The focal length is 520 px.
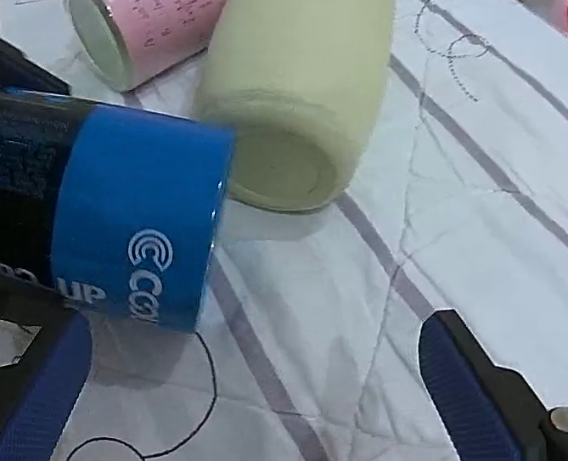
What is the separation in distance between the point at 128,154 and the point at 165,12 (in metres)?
0.120

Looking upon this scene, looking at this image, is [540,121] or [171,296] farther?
[540,121]

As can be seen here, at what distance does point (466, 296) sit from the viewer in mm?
178

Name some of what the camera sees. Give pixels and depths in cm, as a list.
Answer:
- striped quilt [475, 238]: 19.2 cm
- pale green cup [297, 76]: 16.4 cm

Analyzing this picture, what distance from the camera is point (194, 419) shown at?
157 millimetres

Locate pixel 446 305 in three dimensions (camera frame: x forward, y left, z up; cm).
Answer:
(17.7, -5.7, -2.7)

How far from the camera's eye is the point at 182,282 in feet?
0.432

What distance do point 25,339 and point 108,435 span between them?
50mm

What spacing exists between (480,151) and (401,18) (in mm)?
107

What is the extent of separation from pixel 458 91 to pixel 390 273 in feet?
0.359

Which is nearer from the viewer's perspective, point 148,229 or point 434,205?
point 148,229

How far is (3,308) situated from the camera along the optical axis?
11.9cm

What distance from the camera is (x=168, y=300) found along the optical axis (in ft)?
0.440

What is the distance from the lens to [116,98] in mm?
247

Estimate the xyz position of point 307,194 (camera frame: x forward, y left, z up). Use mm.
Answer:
(186, -8, 13)

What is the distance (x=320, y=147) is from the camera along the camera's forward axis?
16.3cm

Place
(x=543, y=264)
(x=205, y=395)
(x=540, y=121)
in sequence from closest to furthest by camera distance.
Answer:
(x=205, y=395), (x=543, y=264), (x=540, y=121)

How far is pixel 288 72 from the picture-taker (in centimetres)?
16.5
